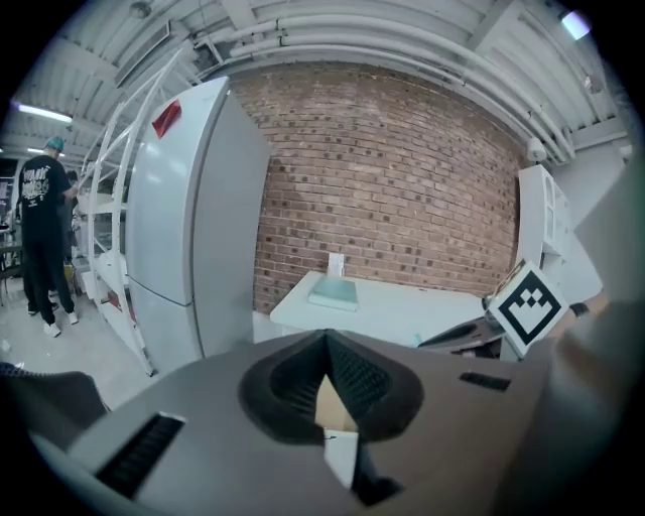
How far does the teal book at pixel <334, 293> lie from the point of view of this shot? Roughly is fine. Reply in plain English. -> In this image, the depth of the teal book at pixel <334, 293> is roughly 536 millimetres.
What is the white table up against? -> the brick wall
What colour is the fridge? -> white
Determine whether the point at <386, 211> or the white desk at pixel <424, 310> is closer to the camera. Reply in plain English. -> Between the point at <386, 211> and the white desk at pixel <424, 310>, the one more in the foreground is the white desk at pixel <424, 310>.
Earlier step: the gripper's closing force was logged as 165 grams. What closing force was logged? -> 165 grams
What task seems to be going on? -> gripping a small pale object
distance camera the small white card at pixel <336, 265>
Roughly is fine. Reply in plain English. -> In this image, the depth of the small white card at pixel <336, 265> is roughly 886 millimetres.
